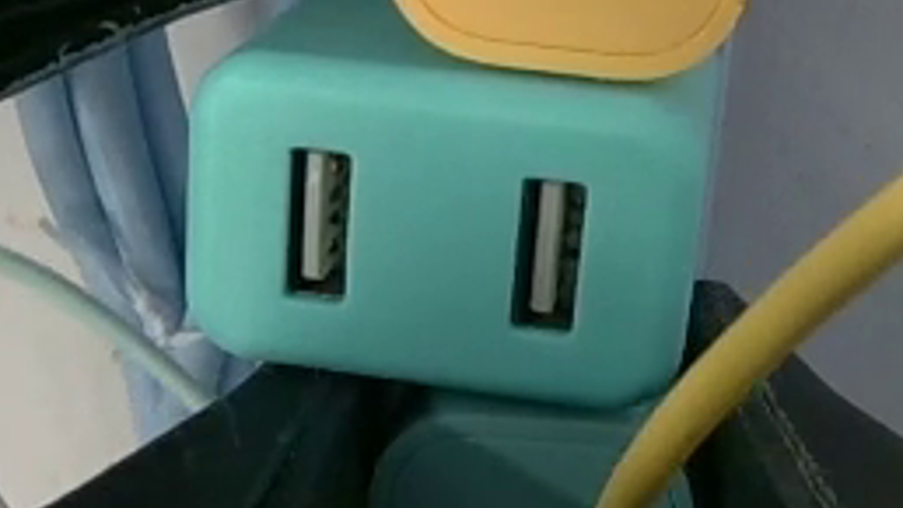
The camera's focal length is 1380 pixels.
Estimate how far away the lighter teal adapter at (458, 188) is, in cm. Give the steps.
Physical size ~ 3.9 cm
Edges: (197, 148), (702, 227)
Size in pixels = sqrt((702 - 197)**2 + (227 - 148)**2) = 511 px
Depth = focal length * physical size / size in pixels = 1380 * 3.9 / 511 = 10.5 cm
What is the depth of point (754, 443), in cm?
9.9
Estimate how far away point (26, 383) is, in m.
0.284
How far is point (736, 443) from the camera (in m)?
0.104
